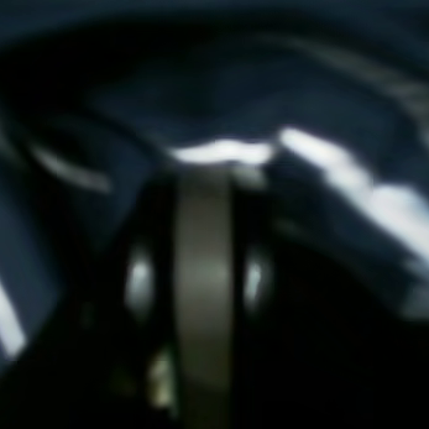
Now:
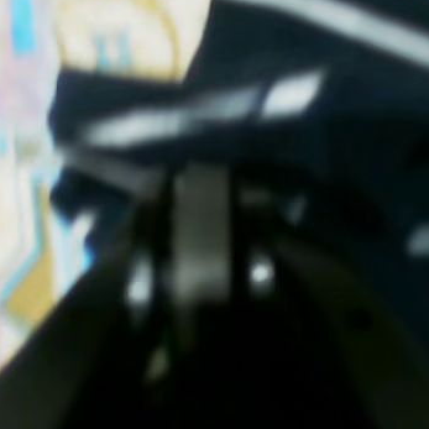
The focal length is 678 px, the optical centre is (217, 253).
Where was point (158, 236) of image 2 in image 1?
on the gripper
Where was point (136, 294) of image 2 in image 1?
on the gripper
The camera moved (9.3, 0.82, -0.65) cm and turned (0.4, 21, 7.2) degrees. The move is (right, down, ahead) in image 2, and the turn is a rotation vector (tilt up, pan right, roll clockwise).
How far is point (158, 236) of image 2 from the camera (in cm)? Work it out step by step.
Match in image 1: it moves with the camera, so can't triangulate
Estimated depth ≈ 9.9 cm
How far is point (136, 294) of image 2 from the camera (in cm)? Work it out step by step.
Match in image 1: it moves with the camera, so can't triangulate
Estimated depth ≈ 8.9 cm
